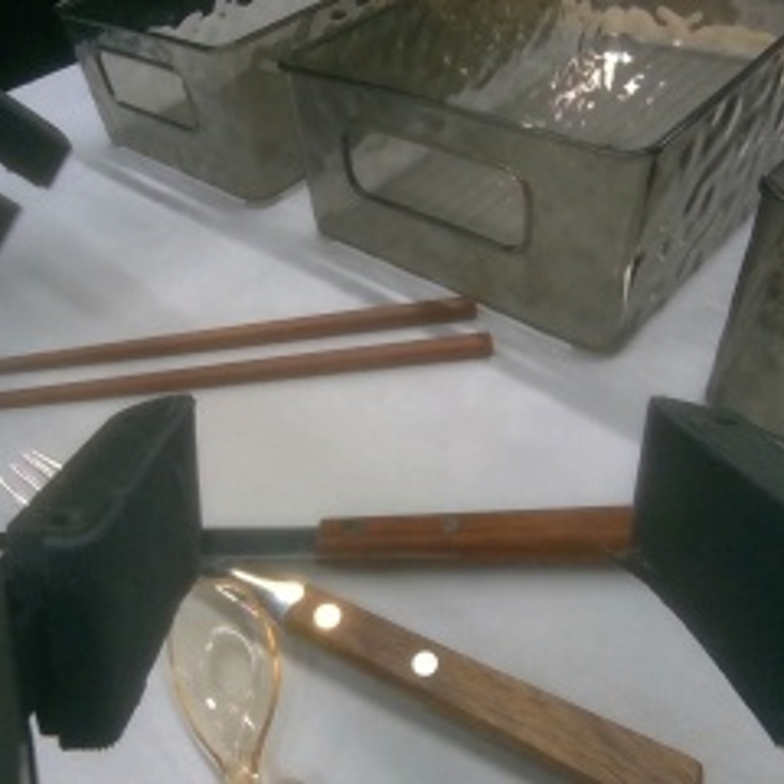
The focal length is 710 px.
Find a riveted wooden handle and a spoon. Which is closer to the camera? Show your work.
Riveted wooden handle: pixel (514, 710), depth: about 15.8 cm
Spoon: pixel (220, 645), depth: about 19.1 cm
Depths: 15.8 < 19.1
Answer: riveted wooden handle
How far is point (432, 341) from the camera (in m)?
0.257
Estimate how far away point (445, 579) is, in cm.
19.5
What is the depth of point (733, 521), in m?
0.079
